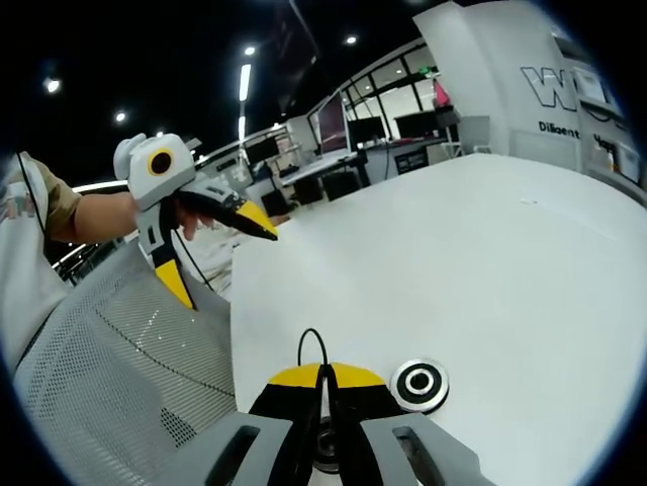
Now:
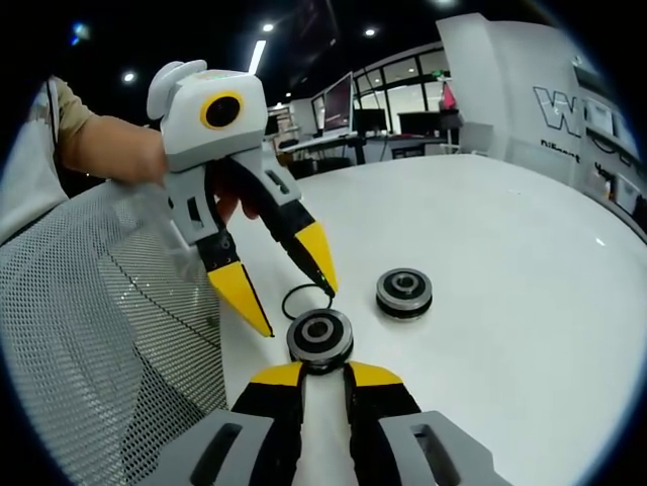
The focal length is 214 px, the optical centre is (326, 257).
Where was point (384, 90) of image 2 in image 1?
[376, 96]
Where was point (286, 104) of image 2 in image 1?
[283, 124]
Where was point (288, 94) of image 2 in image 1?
[283, 114]
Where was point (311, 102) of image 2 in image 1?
[307, 118]
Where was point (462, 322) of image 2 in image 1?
[478, 405]
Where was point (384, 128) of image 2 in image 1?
[383, 135]
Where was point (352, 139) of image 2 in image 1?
[352, 160]
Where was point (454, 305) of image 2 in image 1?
[472, 385]
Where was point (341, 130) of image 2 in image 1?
[339, 151]
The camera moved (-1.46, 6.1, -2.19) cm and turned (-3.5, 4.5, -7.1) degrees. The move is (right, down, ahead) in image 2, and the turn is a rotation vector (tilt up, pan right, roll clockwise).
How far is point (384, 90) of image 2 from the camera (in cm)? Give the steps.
Same point in image 1: (376, 96)
Lens distortion: too large to triangulate
Depth ≈ 287.0 cm
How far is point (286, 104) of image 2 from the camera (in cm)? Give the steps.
Same point in image 1: (283, 124)
Lens distortion: too large to triangulate
Depth ≈ 400.9 cm
